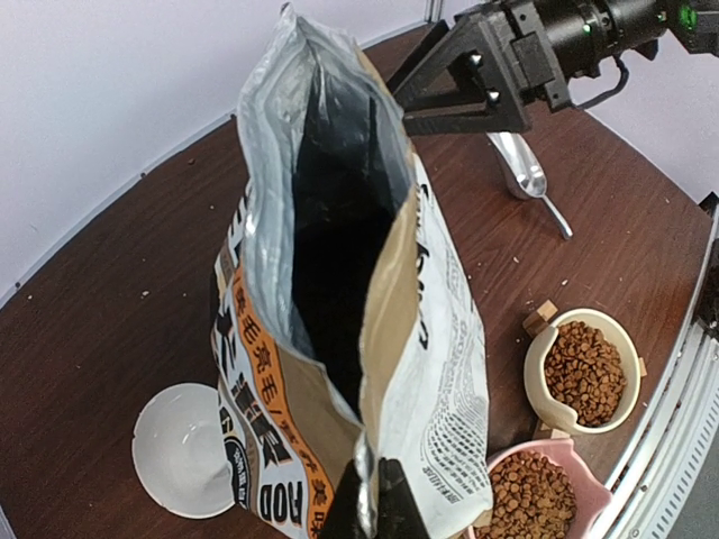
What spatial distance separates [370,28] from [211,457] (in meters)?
0.757

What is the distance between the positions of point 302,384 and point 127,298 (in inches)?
16.18

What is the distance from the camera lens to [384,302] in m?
0.088

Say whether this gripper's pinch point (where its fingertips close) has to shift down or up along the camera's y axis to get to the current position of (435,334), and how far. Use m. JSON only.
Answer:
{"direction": "up", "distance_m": 0.032}

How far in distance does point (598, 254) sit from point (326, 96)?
0.445m

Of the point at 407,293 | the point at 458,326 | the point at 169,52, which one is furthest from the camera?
the point at 169,52

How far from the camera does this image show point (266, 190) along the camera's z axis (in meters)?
0.104

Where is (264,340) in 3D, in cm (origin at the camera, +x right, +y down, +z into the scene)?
(-2.9, 1.6, 10.1)

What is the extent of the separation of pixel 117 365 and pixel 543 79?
47.0 centimetres

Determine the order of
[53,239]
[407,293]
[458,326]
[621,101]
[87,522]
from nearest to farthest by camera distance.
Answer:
[407,293] < [458,326] < [87,522] < [53,239] < [621,101]

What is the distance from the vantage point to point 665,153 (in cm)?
54.1

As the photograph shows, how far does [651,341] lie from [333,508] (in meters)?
0.489

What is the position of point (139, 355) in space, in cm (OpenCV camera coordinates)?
(-25.7, 8.3, 36.6)

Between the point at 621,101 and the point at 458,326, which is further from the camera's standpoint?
the point at 621,101

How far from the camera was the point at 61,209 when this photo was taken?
0.420 m

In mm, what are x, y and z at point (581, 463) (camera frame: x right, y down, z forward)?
(192, 164, 278)

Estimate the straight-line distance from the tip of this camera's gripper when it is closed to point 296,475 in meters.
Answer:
0.026

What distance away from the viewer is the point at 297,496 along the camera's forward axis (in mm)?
104

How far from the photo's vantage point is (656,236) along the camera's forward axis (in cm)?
46.0

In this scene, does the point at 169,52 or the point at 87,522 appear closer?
the point at 87,522

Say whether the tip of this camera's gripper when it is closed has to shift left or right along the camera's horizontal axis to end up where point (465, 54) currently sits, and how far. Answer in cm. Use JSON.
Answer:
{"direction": "right", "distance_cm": 4.6}

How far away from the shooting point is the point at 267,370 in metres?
0.103

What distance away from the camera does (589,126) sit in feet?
1.831

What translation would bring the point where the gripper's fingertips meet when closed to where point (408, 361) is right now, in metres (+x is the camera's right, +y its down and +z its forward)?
(0.010, -0.031, 0.008)

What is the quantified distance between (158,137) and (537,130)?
59.5 centimetres

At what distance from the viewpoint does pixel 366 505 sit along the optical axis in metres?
0.068

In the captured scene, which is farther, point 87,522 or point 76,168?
point 76,168
